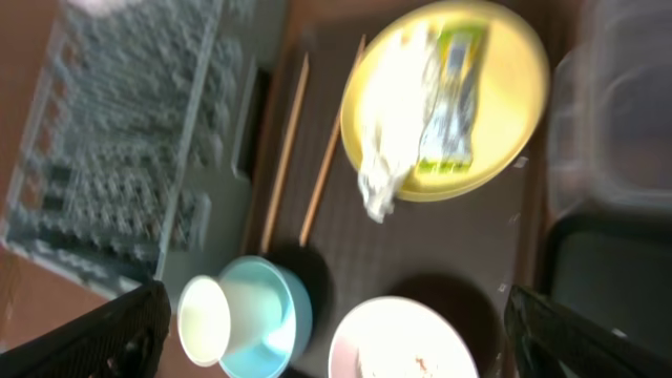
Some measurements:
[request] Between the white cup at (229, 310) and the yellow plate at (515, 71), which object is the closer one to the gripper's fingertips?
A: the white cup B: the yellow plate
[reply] A
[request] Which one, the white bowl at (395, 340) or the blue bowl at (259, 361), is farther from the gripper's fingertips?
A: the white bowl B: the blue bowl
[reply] B
